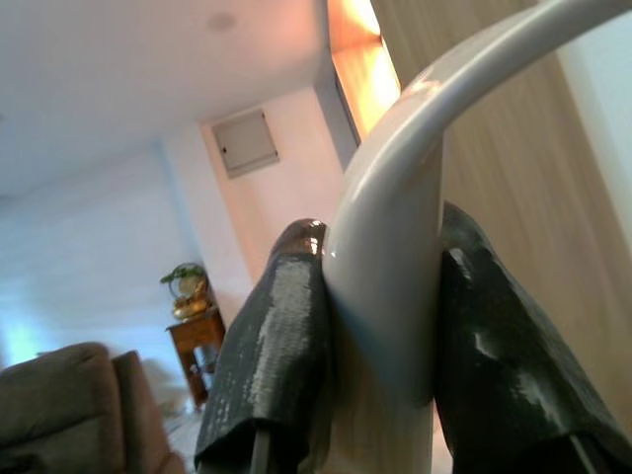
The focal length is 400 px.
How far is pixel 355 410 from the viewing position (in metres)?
0.074

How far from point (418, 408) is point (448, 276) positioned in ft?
0.089

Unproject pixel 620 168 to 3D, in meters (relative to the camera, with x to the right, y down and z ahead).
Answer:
(0.766, -0.157, 1.001)

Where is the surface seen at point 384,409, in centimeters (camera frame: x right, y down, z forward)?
(1.3, 3.3, 7.3)

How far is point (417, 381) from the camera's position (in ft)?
0.231

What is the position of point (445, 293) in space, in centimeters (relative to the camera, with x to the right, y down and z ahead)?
(2.1, 1.0, 6.4)

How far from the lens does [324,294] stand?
6.5 centimetres

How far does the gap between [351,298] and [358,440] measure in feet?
0.106

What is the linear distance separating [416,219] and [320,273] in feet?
0.059

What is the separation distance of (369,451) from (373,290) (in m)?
0.037

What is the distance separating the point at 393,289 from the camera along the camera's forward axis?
0.063 meters

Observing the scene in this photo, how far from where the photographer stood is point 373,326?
0.214 ft

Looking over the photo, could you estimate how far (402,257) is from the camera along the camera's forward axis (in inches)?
2.43

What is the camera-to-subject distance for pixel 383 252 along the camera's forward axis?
0.061 metres

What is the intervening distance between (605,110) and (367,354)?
120.9 cm

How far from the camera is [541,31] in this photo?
0.075 meters

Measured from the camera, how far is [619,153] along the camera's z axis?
0.990 meters
